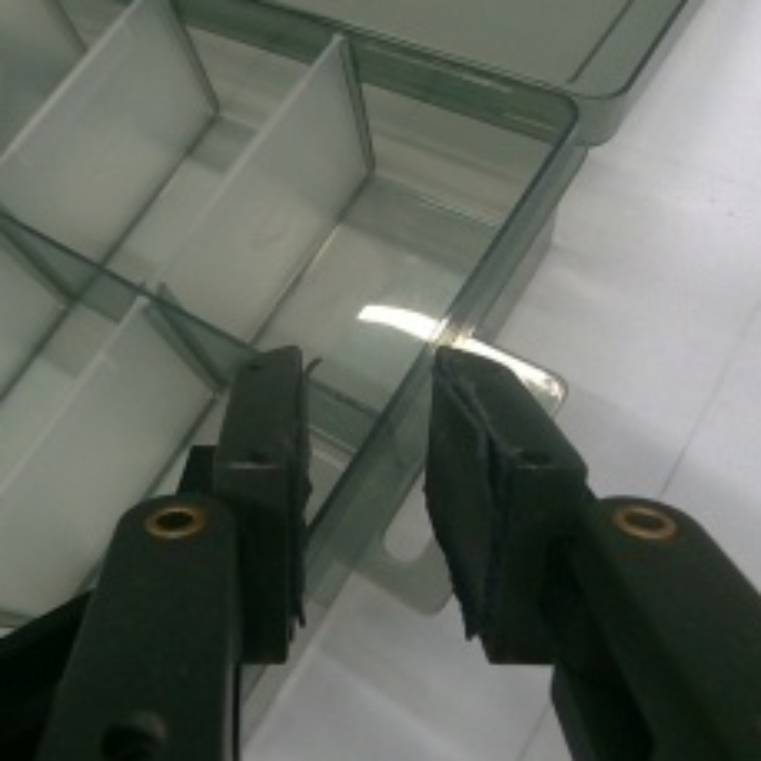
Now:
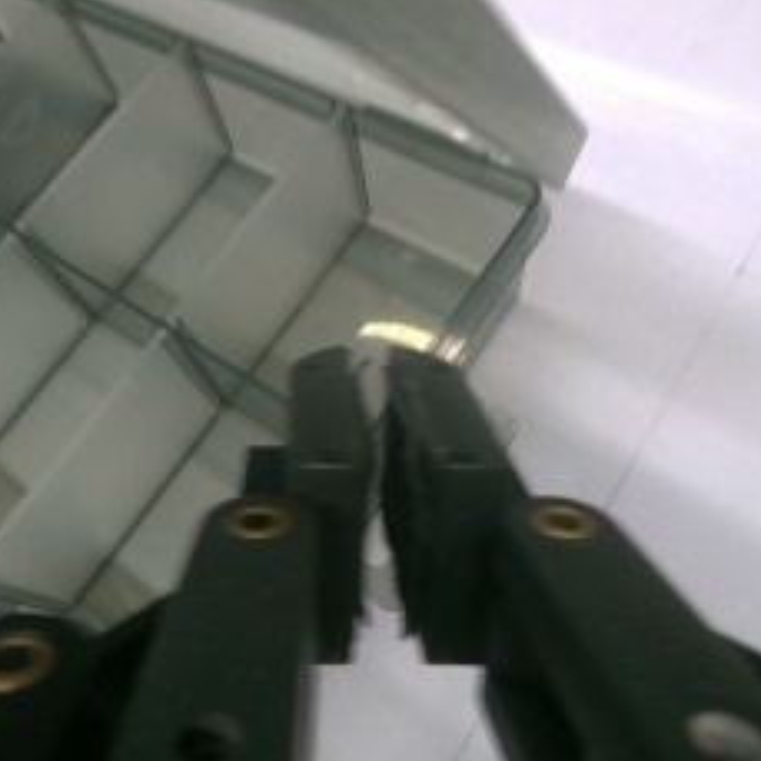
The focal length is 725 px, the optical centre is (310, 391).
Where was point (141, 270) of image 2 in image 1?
[123, 245]
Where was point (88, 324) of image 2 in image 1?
[66, 305]
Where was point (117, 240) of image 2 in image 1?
[94, 210]
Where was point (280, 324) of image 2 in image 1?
[281, 294]
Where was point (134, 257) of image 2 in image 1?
[115, 230]
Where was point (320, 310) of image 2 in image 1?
[325, 275]
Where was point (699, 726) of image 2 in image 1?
on the gripper
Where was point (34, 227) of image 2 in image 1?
out of view
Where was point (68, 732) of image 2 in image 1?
on the gripper
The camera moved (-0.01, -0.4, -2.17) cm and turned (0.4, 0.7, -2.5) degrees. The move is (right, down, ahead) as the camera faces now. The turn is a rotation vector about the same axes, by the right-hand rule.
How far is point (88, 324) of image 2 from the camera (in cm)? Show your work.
In image 1: (66, 305)
Lens distortion: small
Without the rotation = (66, 305) rotated by (-0.4, -0.7, 2.5) degrees = (60, 299)
Shift in x = 60 - 88 = -28 px
Pixels from centre = 60 - 310 = -250 px
Depth = (focal length * move right - pixels from centre * move ahead) / shift = (725 * (-0.01) - (-250) * (-2.17)) / (-28) = (-7.25 - 542.5) / (-28) = -549.75 / (-28) = 19.6 cm
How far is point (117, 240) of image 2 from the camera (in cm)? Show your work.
In image 1: (94, 210)
Lens distortion: small
Without the rotation = (94, 210) rotated by (-0.4, -0.7, 2.5) degrees = (93, 205)
Shift in y = 205 - 240 = -35 px
Pixels from centre = 205 - 391 = -186 px
Depth = (focal length * move down - pixels from centre * move ahead) / shift = (725 * (-0.4) - (-186) * (-2.17)) / (-35) = (-290 - 403.62) / (-35) = -693.62 / (-35) = 19.8 cm
